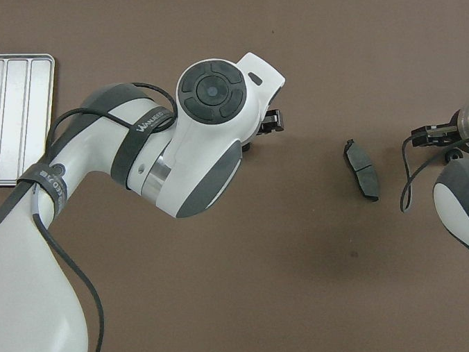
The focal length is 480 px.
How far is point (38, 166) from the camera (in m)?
0.461
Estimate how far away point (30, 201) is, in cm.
43.6
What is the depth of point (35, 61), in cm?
88.9
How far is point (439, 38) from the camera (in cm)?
90.1
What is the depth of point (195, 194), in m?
0.507
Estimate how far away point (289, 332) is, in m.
0.827
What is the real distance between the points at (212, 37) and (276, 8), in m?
0.134
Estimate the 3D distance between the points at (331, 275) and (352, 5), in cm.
50.4
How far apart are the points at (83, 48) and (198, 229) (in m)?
0.399
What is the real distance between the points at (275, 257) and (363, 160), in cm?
23.6
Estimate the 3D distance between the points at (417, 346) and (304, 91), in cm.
48.8
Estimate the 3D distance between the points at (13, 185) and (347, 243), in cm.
60.7
